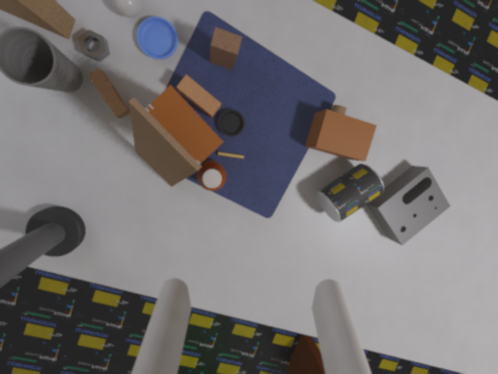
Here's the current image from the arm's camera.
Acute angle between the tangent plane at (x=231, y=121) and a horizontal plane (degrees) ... 0
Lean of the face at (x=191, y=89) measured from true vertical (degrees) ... 89
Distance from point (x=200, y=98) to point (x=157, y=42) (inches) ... 5.2
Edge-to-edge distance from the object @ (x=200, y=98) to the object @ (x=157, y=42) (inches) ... 1.8
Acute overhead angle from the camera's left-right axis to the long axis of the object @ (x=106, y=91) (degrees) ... 59
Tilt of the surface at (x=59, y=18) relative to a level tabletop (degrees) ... 90
